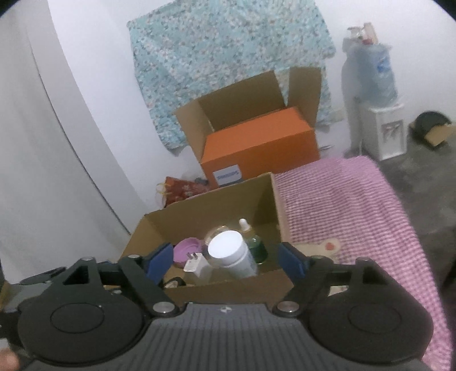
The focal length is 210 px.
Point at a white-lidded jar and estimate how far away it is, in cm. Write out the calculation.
Location: (228, 251)
Edge pixels: (216, 265), (248, 249)
Apparent size = sqrt((248 - 216)^2 + (265 - 249)^2) = 36 px
Real size ≈ 4.7 cm
Depth = focal length * real size / apparent size = 210 * 4.7 / 36 = 27.4 cm
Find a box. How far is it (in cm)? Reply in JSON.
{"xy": [241, 130], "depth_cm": 78.4}
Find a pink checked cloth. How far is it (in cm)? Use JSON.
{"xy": [344, 200], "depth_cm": 38.2}
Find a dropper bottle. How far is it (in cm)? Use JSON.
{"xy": [255, 245], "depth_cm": 32.9}
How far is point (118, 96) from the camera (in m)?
1.042
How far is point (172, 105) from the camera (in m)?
1.312
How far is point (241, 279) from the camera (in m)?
0.217
